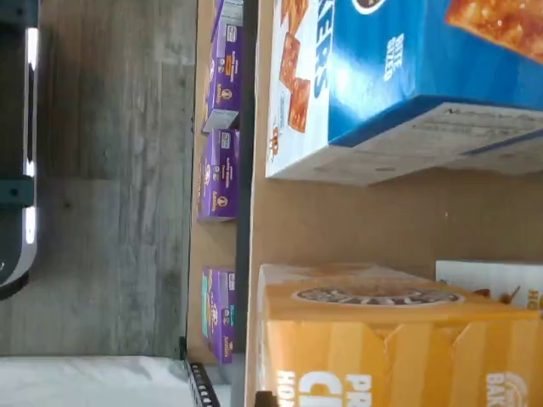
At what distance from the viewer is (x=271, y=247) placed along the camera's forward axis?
350 millimetres

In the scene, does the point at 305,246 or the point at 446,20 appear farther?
the point at 305,246

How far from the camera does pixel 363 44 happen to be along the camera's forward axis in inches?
7.53

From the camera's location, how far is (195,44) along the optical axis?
1066mm

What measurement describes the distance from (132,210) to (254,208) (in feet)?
2.401

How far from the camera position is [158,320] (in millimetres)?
1025

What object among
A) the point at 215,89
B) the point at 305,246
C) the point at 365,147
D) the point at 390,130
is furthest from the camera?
the point at 215,89

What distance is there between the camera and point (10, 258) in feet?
2.197

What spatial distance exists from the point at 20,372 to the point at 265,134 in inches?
31.71

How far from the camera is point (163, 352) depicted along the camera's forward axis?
102.3cm

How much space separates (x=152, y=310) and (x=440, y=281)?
0.763 m

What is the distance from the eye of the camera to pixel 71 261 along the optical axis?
993 mm

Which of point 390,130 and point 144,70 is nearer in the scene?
point 390,130

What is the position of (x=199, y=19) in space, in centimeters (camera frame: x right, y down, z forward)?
(-15.6, -38.3, 101.9)

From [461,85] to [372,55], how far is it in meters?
0.045

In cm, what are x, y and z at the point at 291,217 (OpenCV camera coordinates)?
(0.9, 0.3, 35.4)

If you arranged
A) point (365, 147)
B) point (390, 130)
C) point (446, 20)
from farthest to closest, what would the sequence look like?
point (365, 147) → point (390, 130) → point (446, 20)

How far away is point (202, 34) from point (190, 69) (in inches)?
3.36

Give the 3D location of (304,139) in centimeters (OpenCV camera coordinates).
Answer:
(1.3, -3.7, 26.0)

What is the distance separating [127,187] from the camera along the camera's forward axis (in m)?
1.026

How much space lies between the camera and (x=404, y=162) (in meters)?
0.261

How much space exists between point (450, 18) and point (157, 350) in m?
0.977
